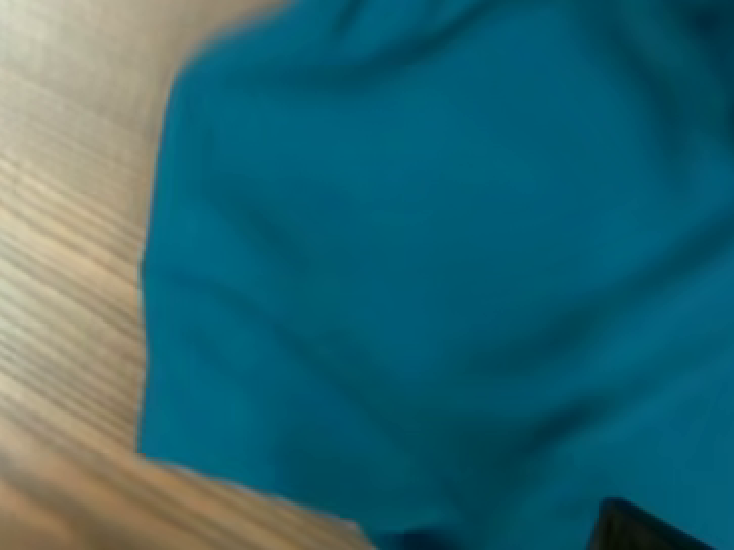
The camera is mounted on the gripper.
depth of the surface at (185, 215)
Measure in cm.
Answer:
26.4 centimetres
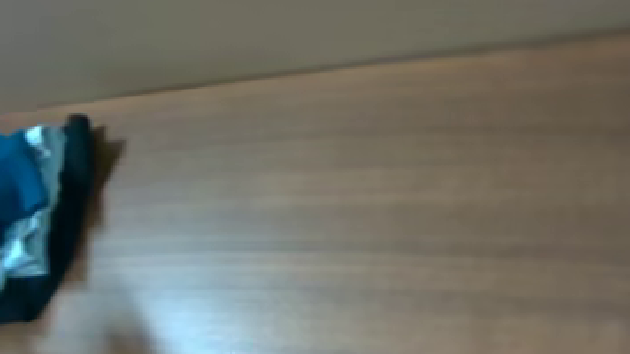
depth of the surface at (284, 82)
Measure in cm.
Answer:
69.5 centimetres
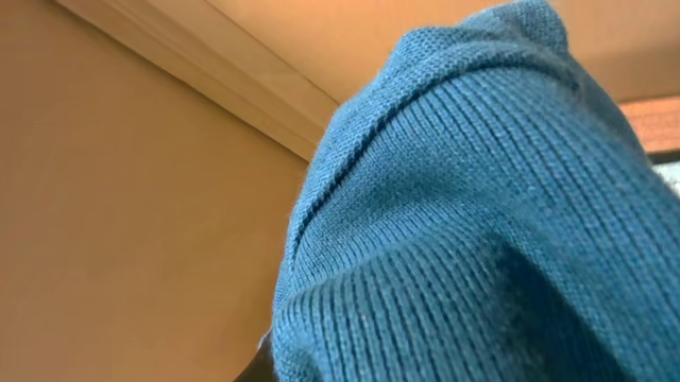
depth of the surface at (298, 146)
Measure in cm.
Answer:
53.7 centimetres
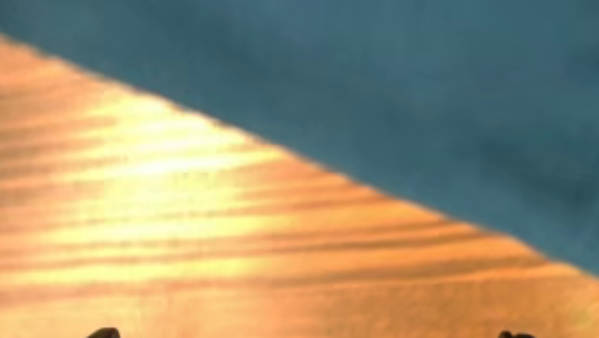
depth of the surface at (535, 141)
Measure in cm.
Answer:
17.9 centimetres
